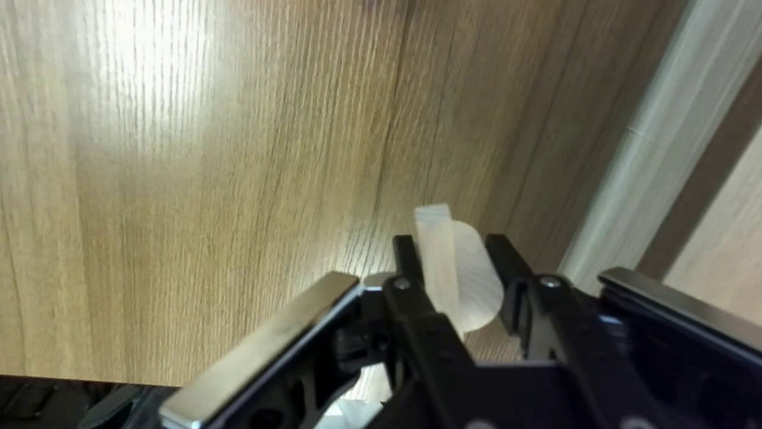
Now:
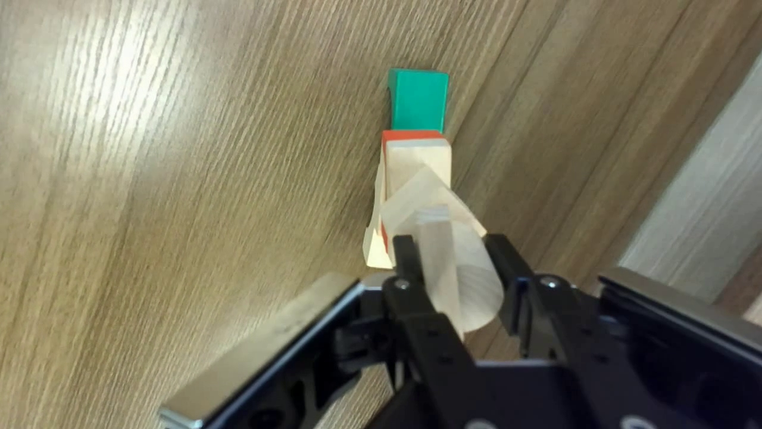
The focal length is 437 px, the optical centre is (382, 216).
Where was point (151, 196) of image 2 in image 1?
out of view
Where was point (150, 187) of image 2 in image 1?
out of view
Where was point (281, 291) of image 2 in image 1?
[274, 86]
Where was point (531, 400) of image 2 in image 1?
on the gripper
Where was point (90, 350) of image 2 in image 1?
[89, 194]
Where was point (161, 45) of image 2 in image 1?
out of view
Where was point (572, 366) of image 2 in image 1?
on the gripper
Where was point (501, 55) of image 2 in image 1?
out of view
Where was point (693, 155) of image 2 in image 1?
out of view
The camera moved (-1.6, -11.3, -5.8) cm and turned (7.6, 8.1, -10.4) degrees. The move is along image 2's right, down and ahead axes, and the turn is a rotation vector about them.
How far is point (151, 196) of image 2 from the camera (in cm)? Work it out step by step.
In image 1: out of view, so can't triangulate
Depth ≈ 28.0 cm
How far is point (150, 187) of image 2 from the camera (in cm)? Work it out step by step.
In image 1: out of view, so can't triangulate
Depth ≈ 27.8 cm
